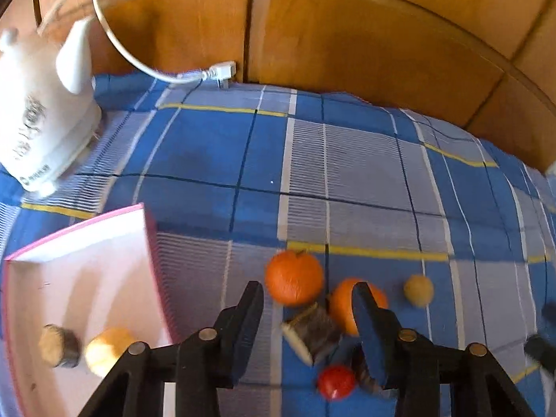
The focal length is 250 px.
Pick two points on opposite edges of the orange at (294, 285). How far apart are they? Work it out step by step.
Physical size ≈ 3.7 cm
Opposite edges: (290, 250), (297, 305)
Size in the image = √((297 - 290)² + (305 - 250)²) = 55 px
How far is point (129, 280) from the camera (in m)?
0.149
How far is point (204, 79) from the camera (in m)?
0.278
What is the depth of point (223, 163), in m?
0.218
